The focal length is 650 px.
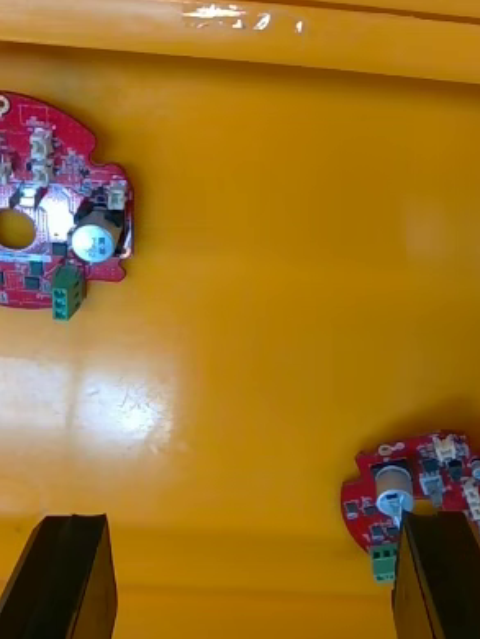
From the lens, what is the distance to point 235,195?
24.4 cm

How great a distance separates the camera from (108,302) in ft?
0.876

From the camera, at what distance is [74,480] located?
31.4 cm

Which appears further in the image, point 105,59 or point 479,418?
point 479,418

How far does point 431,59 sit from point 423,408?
0.174 m

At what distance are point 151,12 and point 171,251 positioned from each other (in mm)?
113

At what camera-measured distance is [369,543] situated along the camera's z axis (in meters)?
0.325

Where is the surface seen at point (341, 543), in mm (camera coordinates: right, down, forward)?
(50, 109, 333)

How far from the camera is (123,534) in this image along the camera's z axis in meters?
0.330

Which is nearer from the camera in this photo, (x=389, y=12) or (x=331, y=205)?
(x=389, y=12)

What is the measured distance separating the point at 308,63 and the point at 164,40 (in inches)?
1.49

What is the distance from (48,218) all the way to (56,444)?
11.4 centimetres

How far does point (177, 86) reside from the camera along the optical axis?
0.731 ft

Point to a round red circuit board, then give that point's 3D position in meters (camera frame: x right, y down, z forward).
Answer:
[443, 495], at (0.091, 0.078, 0.299)

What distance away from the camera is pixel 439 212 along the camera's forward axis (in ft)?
0.811

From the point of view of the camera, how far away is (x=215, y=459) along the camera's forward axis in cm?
30.7

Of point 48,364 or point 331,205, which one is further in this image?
point 48,364

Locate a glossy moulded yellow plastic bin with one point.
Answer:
(290, 213)

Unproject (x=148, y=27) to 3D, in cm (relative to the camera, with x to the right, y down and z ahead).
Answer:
(-2.4, -7.5, 15.7)
